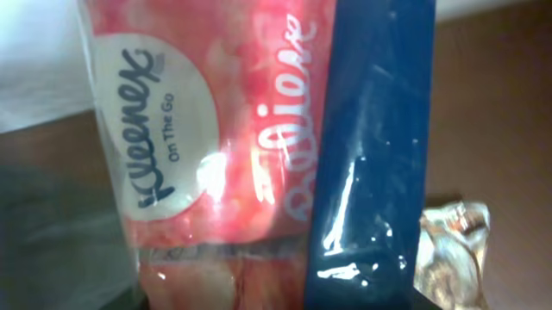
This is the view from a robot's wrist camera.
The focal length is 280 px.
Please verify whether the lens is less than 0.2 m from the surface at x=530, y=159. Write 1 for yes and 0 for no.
0
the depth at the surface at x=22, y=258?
approximately 0.390 m
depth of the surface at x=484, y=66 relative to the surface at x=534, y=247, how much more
approximately 0.060 m
